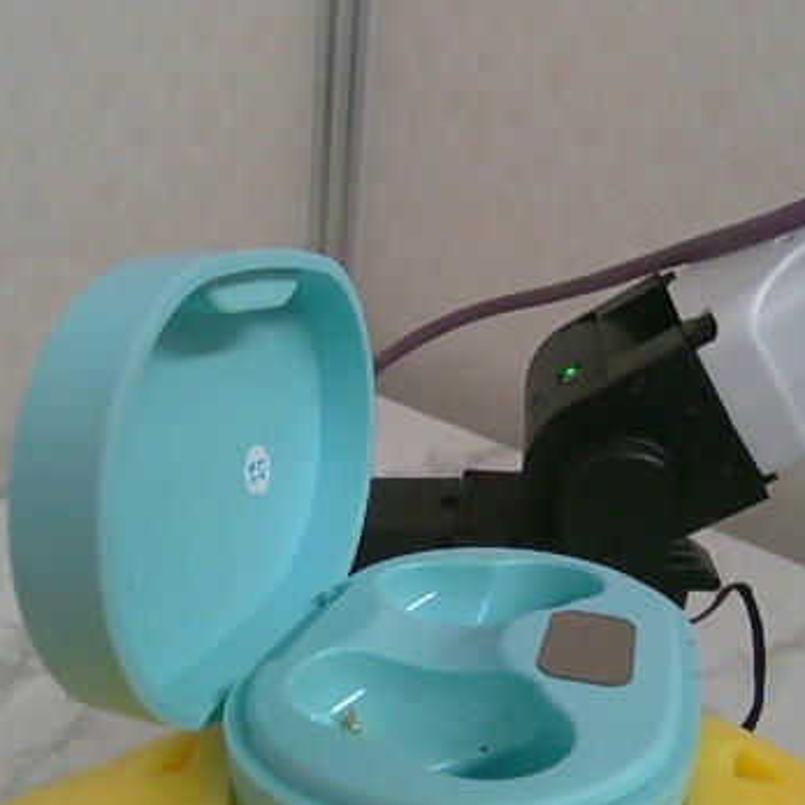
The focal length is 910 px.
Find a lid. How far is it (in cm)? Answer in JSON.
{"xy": [193, 453], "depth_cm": 9.0}
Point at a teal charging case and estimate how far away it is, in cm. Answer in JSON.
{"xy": [462, 724], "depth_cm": 8.0}
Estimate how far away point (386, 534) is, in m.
0.31
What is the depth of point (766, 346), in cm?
25.7
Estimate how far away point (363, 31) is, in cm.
82.0
